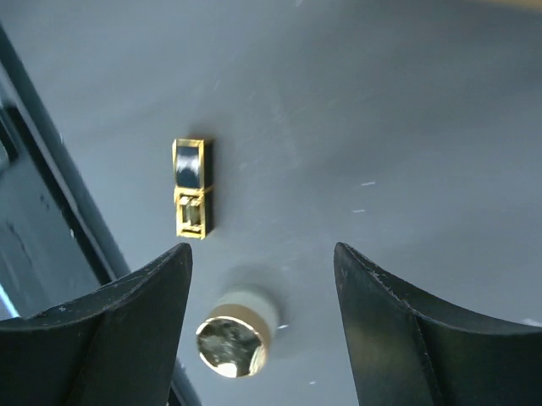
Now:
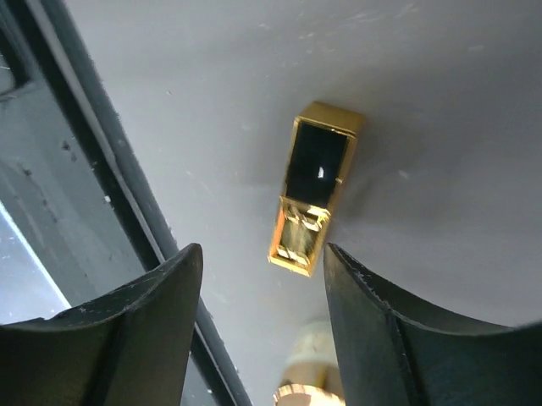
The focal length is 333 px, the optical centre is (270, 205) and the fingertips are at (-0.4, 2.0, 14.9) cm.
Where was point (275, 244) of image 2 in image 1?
[181, 223]
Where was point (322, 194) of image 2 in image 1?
[195, 182]
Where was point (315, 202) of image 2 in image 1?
[193, 188]
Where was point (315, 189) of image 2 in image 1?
[191, 180]
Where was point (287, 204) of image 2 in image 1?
[180, 194]
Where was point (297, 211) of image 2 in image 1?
[185, 196]
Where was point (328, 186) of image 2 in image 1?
[196, 176]
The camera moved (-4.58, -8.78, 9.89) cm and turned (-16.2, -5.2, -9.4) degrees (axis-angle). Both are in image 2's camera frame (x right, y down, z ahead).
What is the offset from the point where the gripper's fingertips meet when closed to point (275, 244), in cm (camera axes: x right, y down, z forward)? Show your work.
In image 1: (181, 223)
Lens distortion: small
With the camera's turn undone = (181, 223) rotated by (16.2, 5.2, 9.4) degrees = (217, 116)
Parallax in y = 116 − 244 = -128 px
Pixels from centre = 116 − 205 = -89 px
Depth = (focal length × move down − pixels from centre × move ahead) ÷ parallax = (333 × (-8.78) − (-89) × 9.89) ÷ (-128) = (-2923.74 − (-880.21)) ÷ (-128) = -2043.53 ÷ (-128) = 16.0 cm
Right of the camera = (x − centre x) × depth ÷ focal length = (275 − 270) × 16.0 ÷ 333 = 0.2 cm
Down from the camera = (y − centre y) × depth ÷ focal length = (244 − 205) × 16.0 ÷ 333 = 1.9 cm
Offset = (right, down, depth) − fingertips = (0.2, 1.9, 16.0) − (-0.4, 2.0, 14.9) = (0.6, -0.1, 1.1) cm
Between the fingers? maybe
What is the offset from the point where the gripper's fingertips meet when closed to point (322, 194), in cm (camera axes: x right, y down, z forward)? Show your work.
In image 1: (195, 182)
Lens distortion: small
With the camera's turn undone = (195, 182) rotated by (16.2, 5.2, 9.4) degrees = (235, 74)
Parallax in y = 74 − 194 = -120 px
Pixels from centre = 74 − 205 = -131 px
Depth = (focal length × move down − pixels from centre × move ahead) ÷ parallax = (333 × (-8.78) − (-131) × 9.89) ÷ (-120) = (-2923.74 − (-1295.59)) ÷ (-120) = -1628.15 ÷ (-120) = 13.6 cm
Right of the camera = (x − centre x) × depth ÷ focal length = (322 − 270) × 13.6 ÷ 333 = 2.1 cm
Down from the camera = (y − centre y) × depth ÷ focal length = (194 − 205) × 13.6 ÷ 333 = -0.4 cm
Offset = (right, down, depth) − fingertips = (2.1, -0.4, 13.6) − (-0.4, 2.0, 14.9) = (2.5, -2.4, -1.3) cm
Between the fingers? no
